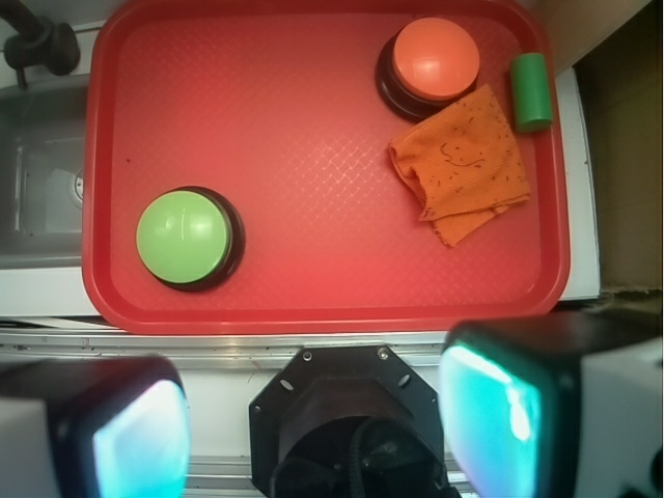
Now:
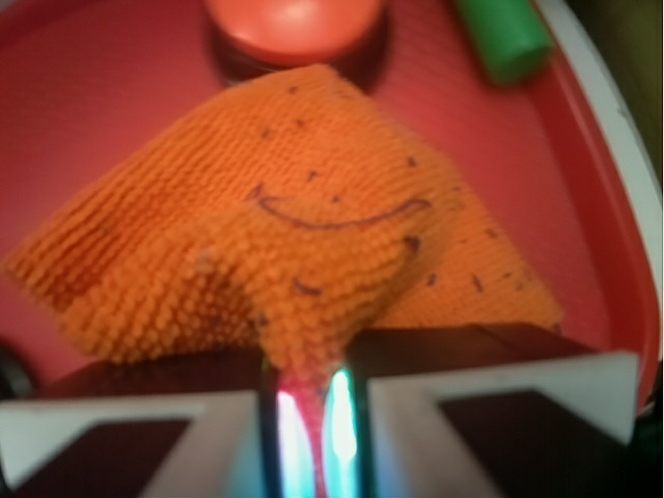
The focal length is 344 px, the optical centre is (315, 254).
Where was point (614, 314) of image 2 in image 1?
[537, 248]
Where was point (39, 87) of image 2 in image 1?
[254, 49]
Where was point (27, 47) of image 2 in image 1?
[246, 19]
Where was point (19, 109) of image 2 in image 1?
[239, 59]
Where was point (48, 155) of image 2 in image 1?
[257, 92]
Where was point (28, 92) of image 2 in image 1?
[246, 50]
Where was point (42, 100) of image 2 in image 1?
[255, 58]
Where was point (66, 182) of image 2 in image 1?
[267, 111]
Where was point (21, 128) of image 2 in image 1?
[240, 71]
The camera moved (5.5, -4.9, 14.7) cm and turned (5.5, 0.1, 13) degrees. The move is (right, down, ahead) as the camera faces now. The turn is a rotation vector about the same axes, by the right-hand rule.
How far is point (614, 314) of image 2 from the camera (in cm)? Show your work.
Same point in image 1: (537, 248)
Lens distortion: too large to triangulate
Estimated depth: about 14.5 cm
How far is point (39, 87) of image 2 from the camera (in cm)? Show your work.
Same point in image 1: (254, 49)
Lens distortion: too large to triangulate
Estimated depth: about 16.5 cm
